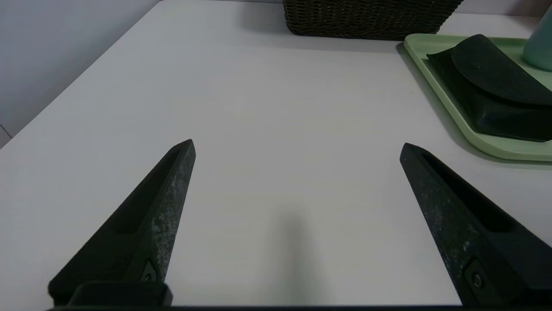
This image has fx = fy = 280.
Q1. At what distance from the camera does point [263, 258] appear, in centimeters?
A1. 17.8 centimeters

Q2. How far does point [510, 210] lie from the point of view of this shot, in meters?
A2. 0.211 meters

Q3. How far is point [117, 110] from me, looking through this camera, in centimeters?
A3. 28.6 centimeters

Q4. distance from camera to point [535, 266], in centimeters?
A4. 6.5 centimeters

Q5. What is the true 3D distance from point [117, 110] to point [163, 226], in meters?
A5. 0.248 meters

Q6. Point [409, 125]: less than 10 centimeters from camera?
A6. no

